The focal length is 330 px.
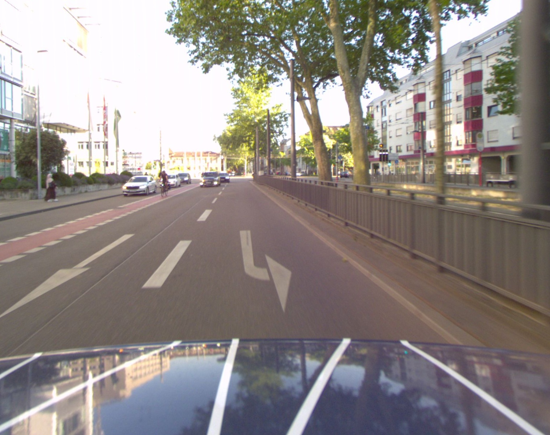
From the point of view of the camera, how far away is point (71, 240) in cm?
816

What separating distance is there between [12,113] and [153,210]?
22516 mm

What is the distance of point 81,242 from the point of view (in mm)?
8025

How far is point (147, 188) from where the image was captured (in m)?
22.6

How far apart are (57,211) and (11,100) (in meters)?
18.9

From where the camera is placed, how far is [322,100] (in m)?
25.5

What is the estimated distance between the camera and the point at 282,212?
41.5 feet

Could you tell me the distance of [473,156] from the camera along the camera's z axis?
4083 cm

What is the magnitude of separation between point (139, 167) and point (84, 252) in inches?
1411

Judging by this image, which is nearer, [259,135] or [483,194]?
[483,194]

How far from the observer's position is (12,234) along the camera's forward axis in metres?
9.12

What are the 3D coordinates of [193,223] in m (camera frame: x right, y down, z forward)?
(-2.70, 0.18, 10.53)

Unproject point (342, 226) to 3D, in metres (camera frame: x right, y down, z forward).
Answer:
(1.52, 0.17, 8.02)

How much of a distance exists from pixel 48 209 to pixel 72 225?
5650 millimetres

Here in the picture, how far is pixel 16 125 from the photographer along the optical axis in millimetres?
28471

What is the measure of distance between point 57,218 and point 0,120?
22784 mm

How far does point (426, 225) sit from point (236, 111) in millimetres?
38663

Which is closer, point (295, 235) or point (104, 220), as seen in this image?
point (295, 235)

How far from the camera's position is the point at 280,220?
10939 mm

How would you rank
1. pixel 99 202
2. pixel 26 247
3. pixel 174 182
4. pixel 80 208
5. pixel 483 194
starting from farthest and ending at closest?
1. pixel 174 182
2. pixel 483 194
3. pixel 99 202
4. pixel 80 208
5. pixel 26 247

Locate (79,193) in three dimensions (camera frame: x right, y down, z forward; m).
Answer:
(-14.60, -1.72, 22.88)

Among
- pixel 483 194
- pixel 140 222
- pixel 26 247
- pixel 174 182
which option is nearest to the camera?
pixel 26 247

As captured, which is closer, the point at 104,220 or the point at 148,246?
the point at 148,246
